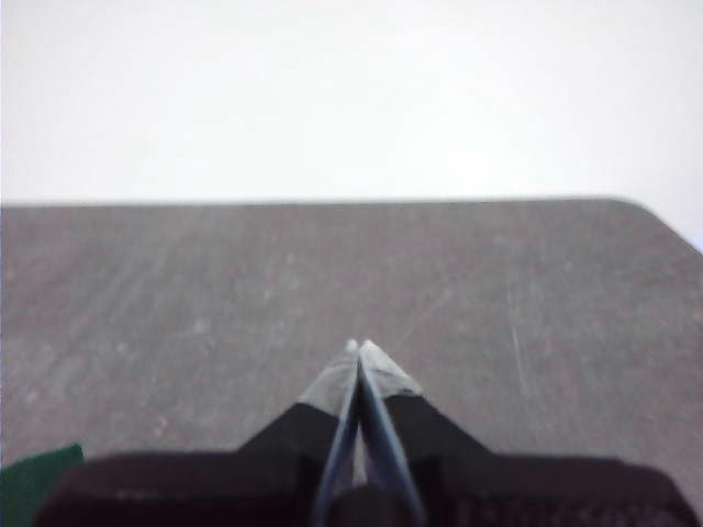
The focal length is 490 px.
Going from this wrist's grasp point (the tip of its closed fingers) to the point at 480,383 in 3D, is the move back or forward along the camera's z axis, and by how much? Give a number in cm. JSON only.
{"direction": "forward", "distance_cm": 31.5}

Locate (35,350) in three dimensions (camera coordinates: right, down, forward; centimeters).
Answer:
(-32.1, 8.8, 49.2)

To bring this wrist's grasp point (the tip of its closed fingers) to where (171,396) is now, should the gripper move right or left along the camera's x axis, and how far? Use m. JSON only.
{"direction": "left", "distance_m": 0.165}

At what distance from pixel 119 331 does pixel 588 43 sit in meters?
0.710

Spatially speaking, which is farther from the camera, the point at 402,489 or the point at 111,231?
the point at 111,231

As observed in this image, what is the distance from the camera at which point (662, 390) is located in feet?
1.442

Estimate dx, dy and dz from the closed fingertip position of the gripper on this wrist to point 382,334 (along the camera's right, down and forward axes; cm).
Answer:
(2.4, 4.9, 37.9)

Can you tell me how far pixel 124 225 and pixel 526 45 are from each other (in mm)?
642

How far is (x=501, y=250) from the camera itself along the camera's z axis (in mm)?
669

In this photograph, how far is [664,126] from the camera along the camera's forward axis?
757mm

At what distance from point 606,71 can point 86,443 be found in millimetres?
781

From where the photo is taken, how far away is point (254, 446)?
8.2cm

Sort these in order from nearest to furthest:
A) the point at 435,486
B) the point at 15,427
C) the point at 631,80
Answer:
1. the point at 435,486
2. the point at 15,427
3. the point at 631,80

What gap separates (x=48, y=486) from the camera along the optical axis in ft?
1.063

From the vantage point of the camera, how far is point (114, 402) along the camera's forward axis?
0.432 m

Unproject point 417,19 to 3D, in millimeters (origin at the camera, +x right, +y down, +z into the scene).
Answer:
(80, -336, 688)

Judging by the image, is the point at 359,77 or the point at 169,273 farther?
the point at 359,77

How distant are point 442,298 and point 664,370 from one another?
22.4 centimetres

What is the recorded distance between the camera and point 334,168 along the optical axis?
79.5 centimetres

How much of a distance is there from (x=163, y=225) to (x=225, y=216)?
0.302ft

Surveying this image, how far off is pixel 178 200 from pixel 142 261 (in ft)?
0.665

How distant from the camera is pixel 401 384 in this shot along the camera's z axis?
0.105m

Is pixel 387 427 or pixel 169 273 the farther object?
pixel 169 273

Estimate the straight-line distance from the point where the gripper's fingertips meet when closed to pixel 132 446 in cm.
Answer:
33.5

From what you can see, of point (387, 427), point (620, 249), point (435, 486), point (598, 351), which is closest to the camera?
point (435, 486)

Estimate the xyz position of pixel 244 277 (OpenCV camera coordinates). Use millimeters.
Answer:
(-144, 19, 615)

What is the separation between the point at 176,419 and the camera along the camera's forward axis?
415mm
